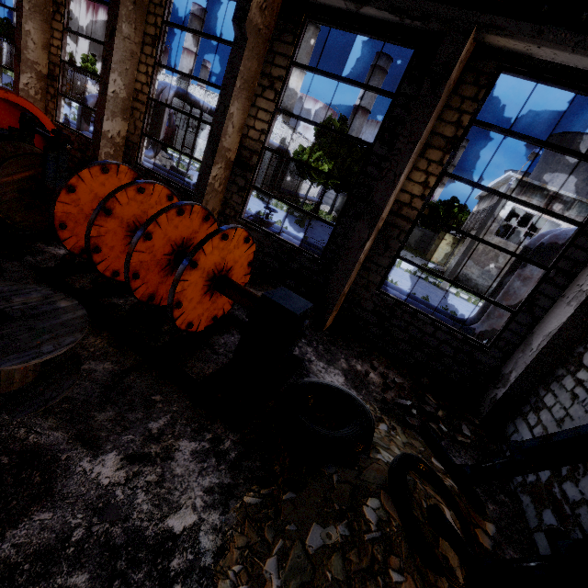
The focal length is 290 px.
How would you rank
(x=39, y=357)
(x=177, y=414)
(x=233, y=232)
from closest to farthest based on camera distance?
(x=39, y=357)
(x=177, y=414)
(x=233, y=232)

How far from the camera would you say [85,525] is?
2.48m

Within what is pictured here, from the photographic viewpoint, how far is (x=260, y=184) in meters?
34.0

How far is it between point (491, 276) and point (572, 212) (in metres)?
7.04

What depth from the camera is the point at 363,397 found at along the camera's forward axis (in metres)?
5.89

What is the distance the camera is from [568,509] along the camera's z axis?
388cm

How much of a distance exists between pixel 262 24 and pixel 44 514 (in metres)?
9.45

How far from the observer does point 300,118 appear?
748cm

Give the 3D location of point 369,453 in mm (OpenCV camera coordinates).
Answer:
(988, 2078, 3832)

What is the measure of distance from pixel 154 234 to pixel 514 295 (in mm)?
9971

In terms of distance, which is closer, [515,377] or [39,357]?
[39,357]

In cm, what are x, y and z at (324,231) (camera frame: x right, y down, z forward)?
(283, -580, 2708)

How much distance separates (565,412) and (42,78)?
58.9 ft

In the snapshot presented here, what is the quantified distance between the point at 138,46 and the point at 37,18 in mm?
4521

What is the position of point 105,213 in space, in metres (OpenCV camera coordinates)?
(-2.91, -1.24, 4.53)

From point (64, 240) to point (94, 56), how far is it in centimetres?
8876

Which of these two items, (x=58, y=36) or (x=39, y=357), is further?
(x=58, y=36)

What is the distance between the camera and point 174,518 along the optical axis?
276 cm

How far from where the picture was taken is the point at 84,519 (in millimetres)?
2504

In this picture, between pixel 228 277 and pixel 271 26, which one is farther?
pixel 271 26

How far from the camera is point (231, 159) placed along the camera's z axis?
27.3 ft

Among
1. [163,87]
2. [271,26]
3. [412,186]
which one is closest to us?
[412,186]

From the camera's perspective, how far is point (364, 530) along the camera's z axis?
284 centimetres
